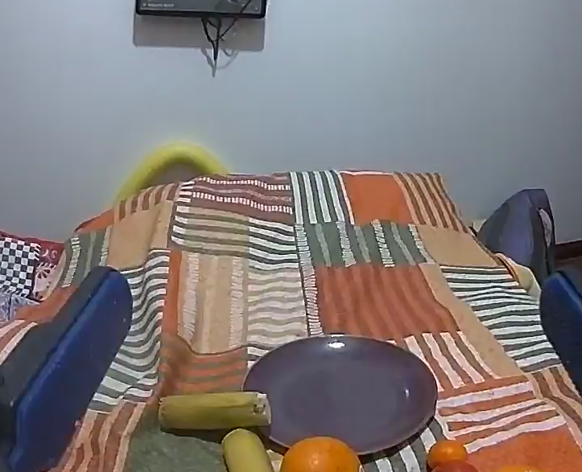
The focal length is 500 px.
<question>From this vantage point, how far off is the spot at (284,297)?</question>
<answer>26.7 inches, roughly.</answer>
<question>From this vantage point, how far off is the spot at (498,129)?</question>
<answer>68.4 inches, roughly.</answer>
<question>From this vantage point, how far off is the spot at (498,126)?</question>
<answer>68.2 inches, roughly.</answer>
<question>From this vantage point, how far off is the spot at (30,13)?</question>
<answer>50.9 inches, roughly.</answer>
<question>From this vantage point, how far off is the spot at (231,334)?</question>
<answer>24.0 inches, roughly.</answer>
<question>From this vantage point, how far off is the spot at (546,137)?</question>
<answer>70.6 inches, roughly.</answer>
